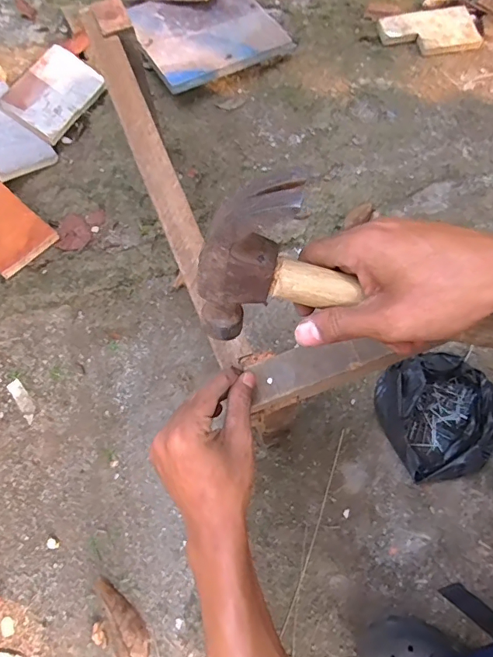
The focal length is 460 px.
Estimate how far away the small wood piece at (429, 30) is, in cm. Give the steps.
Opposite edges: (379, 39), (475, 26)
Real size ≈ 18.7 cm
Size in the image = √((475 − 379)² + (39 − 26)²) = 97 px
Depth = focal length × real size / size in the image = 460 × 18.7 / 97 = 88.7 cm
